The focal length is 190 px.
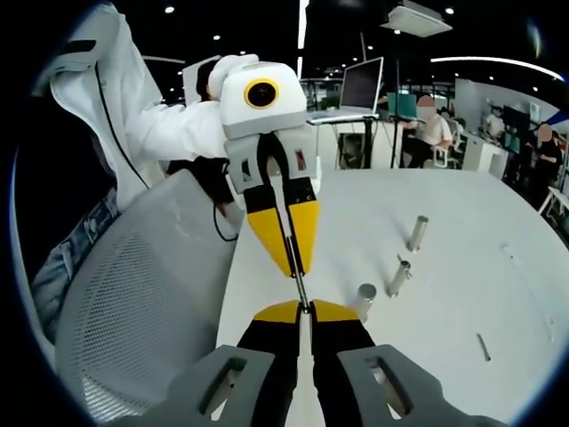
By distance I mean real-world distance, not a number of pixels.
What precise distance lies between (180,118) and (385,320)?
1.309 feet

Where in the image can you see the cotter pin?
[300,284]

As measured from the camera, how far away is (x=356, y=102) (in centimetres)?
67.7

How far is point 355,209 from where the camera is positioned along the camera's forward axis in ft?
1.312

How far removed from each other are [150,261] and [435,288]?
40.6 centimetres

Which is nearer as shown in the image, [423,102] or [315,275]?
[315,275]

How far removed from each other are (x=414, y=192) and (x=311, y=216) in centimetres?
45.0

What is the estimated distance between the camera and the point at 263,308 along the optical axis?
22.9 centimetres

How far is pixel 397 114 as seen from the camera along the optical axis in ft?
4.739

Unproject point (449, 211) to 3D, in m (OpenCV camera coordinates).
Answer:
(0.390, -0.017, 0.361)

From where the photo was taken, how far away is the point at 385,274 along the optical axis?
0.830 ft

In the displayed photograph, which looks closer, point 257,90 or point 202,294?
point 257,90

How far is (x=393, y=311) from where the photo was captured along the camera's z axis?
0.658 ft

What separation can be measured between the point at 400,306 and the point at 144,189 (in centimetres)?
40.3

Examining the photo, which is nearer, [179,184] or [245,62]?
[245,62]

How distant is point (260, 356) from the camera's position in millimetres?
54

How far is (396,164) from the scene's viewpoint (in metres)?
1.958

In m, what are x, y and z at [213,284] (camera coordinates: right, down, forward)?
(-0.136, 0.111, 0.284)
